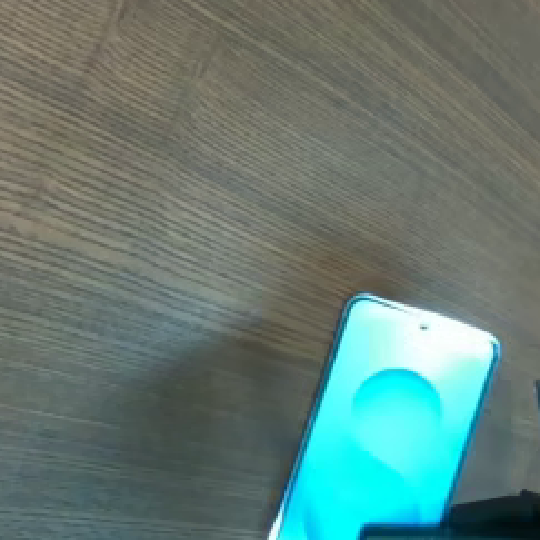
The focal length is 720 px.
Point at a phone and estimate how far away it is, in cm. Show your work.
Position in the image: (412, 361)
Endpoints: (303, 445), (449, 493)
Apparent span = √((449 − 303)² + (493 − 445)²) = 154 px
Real span ≈ 7.1 cm
Distance = focal length × real span / apparent span = 720 × 7.1 / 154 = 33.2 cm
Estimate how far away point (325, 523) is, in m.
0.323
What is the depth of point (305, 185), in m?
0.300
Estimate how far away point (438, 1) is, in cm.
32.8
